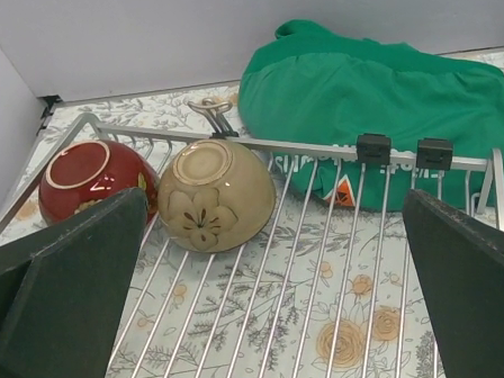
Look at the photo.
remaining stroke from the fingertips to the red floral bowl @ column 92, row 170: 0.148 meters
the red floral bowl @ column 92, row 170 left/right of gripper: left
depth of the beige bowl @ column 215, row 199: 0.362 meters
